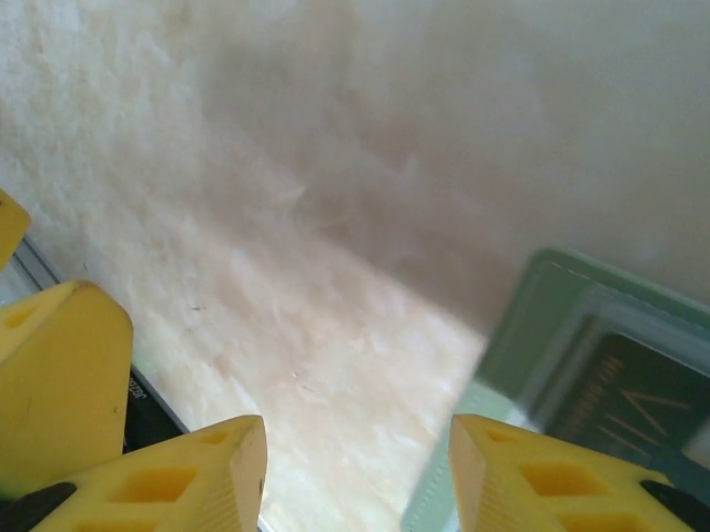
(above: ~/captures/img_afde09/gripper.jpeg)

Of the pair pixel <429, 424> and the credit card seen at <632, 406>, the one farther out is pixel <429, 424>.
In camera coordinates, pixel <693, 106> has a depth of 7.9 cm.
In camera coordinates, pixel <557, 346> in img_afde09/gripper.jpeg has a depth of 9.3 cm.
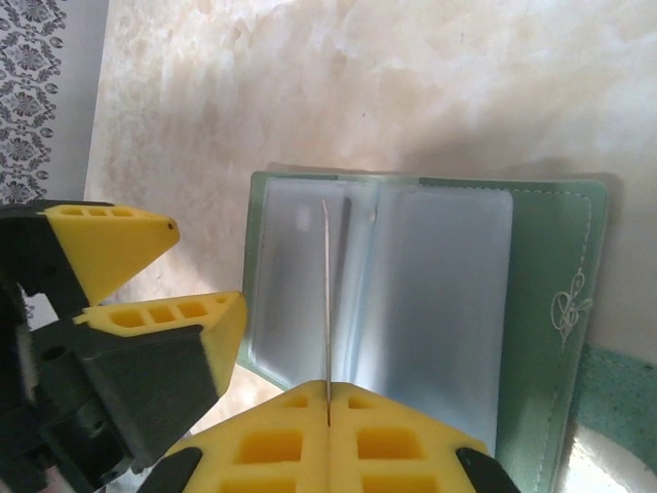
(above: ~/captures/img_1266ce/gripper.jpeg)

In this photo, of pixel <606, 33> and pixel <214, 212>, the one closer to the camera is pixel <606, 33>.
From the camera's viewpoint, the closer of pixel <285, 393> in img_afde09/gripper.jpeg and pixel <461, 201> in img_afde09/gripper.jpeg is pixel <461, 201> in img_afde09/gripper.jpeg.
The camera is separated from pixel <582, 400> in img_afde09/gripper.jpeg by 9.1 cm.
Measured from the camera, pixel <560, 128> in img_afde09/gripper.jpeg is 9.3 cm away.
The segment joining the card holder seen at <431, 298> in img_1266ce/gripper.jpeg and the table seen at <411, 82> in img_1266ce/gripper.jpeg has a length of 8.1 cm.
